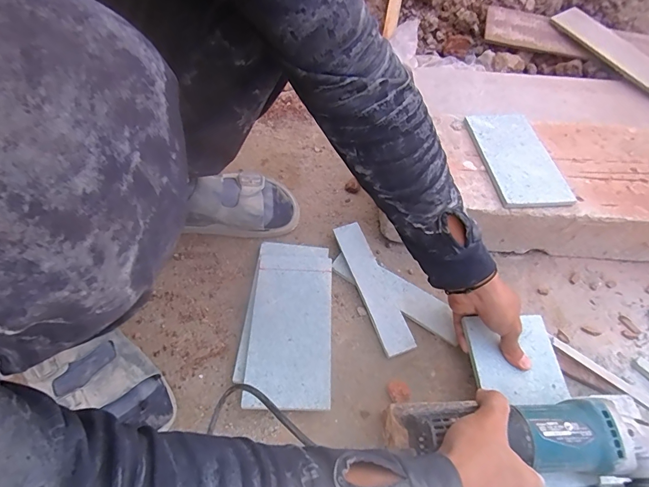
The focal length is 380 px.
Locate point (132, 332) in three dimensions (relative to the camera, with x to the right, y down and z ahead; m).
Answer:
(-0.245, 0.114, 0.490)

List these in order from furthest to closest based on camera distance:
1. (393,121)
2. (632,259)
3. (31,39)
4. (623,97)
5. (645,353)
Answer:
(623,97), (632,259), (645,353), (393,121), (31,39)

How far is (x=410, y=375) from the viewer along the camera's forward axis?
0.478 m

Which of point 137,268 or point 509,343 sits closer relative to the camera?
point 137,268

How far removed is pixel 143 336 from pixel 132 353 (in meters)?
0.057

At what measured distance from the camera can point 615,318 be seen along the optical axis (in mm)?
535

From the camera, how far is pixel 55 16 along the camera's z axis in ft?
0.381

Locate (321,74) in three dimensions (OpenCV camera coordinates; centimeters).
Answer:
(-0.2, -12.6, 28.4)

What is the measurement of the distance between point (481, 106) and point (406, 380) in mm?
583

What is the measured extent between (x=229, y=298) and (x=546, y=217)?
445mm

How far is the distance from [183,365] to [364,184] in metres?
0.314

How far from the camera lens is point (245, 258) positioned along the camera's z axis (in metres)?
0.560

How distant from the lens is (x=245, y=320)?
0.487 meters

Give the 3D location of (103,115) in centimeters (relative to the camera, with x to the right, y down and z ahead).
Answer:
(-7.1, -4.1, 12.4)

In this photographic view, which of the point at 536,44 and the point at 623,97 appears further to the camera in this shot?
the point at 536,44

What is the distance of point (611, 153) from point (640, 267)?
182 millimetres

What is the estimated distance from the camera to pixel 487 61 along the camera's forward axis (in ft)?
2.851

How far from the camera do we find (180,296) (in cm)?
52.2

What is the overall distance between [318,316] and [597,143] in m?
0.515

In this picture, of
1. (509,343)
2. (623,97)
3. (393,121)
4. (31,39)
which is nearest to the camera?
(31,39)

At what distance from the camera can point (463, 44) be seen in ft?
2.887

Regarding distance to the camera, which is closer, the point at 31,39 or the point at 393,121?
the point at 31,39

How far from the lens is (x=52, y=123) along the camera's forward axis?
115mm
